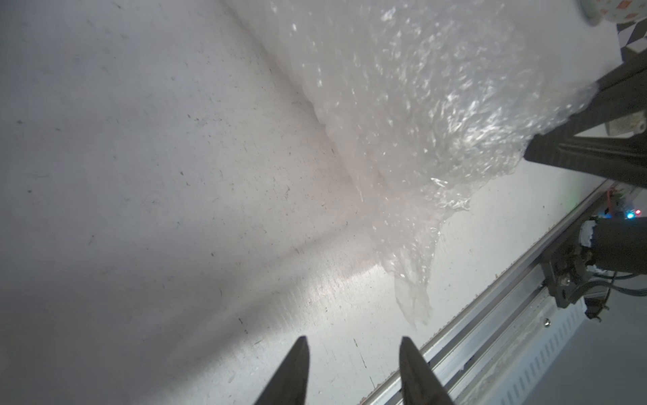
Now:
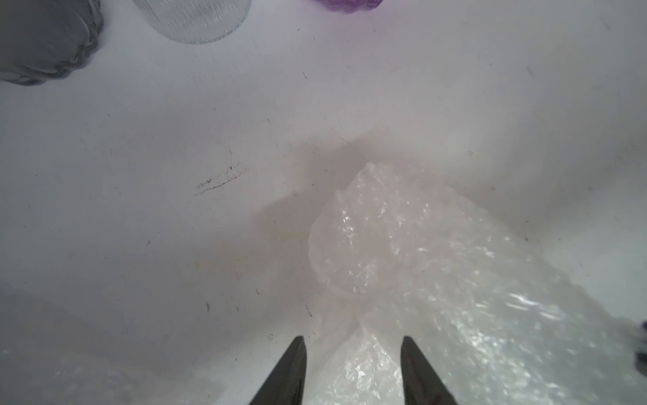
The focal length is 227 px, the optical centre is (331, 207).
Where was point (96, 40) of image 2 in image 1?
out of view
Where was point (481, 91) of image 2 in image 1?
out of view
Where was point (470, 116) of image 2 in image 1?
out of view
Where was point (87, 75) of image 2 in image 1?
out of view
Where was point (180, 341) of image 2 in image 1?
out of view
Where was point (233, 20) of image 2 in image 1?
out of view
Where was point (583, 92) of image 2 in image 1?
out of view
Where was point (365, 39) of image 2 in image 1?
out of view
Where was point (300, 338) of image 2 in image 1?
on the gripper
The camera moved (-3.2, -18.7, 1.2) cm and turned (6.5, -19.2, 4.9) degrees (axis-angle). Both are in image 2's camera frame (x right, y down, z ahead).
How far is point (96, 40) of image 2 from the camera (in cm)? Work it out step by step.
Same point in image 1: out of view, so can't triangulate
Depth by eye: about 17.3 cm
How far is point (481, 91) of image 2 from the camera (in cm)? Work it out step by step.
Same point in image 1: out of view, so can't triangulate
Depth by eye: about 19.2 cm
